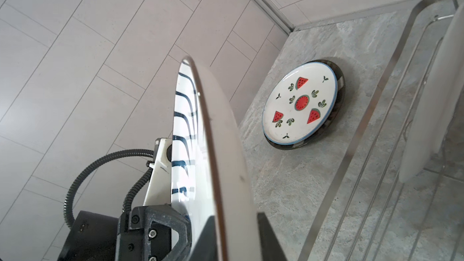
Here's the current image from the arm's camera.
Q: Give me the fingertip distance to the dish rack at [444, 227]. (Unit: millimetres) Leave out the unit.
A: 307
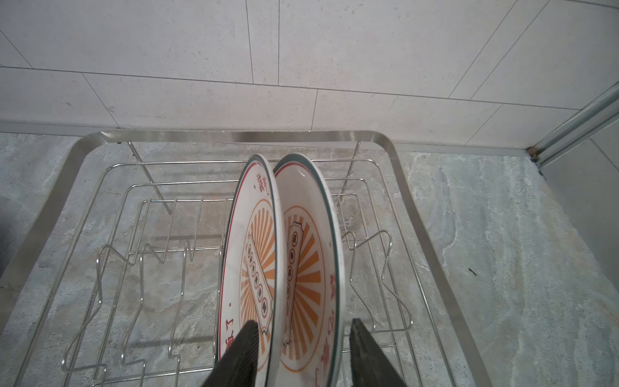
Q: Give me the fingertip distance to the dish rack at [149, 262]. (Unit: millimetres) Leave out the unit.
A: 244
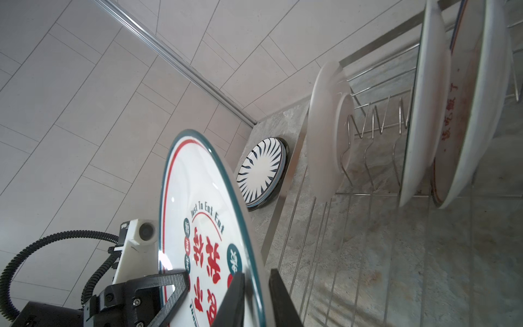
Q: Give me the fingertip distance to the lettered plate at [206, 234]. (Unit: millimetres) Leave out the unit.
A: 58
